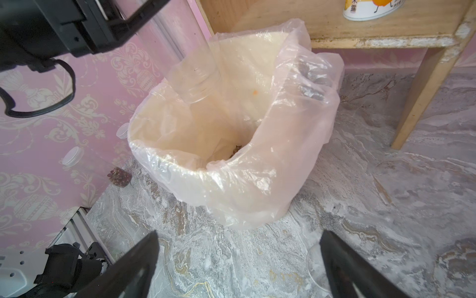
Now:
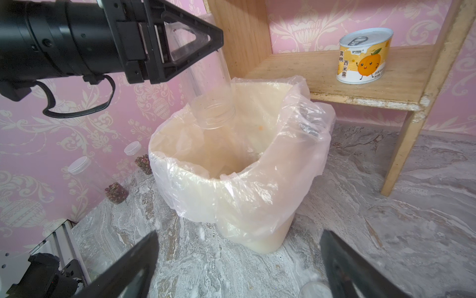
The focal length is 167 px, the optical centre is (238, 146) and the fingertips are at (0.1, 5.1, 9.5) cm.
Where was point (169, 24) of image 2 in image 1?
out of view
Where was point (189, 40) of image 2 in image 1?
out of view
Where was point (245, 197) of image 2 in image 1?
[237, 190]
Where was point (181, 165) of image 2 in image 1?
[163, 156]
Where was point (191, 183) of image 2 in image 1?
[176, 176]
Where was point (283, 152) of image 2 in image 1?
[280, 128]
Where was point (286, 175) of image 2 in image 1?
[285, 157]
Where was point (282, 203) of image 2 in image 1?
[282, 189]
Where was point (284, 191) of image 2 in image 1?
[284, 175]
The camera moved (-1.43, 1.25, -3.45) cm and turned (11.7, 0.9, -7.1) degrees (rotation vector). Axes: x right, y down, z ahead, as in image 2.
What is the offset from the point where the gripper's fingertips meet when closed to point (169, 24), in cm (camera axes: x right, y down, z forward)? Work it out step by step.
Match in image 1: out of view, so can't triangulate
Estimated depth ≈ 15.8 cm
Right of the camera ≈ -6.5 cm
Down from the camera ≈ -10.7 cm
Offset = (right, down, depth) − fingertips = (-6.5, -10.7, 15.8) − (0.1, 5.1, 9.5) = (-6.6, -15.8, 6.3) cm
Between the fingers? no
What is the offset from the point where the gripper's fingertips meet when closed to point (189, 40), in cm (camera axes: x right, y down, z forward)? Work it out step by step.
Match in image 1: out of view, so can't triangulate
Estimated depth ≈ 17.5 cm
Right of the camera ≈ -5.1 cm
Down from the camera ≈ -10.3 cm
Offset = (right, down, depth) − fingertips = (-5.1, -10.3, 17.5) − (0.1, 5.1, 9.5) = (-5.2, -15.4, 8.0) cm
Between the fingers? no
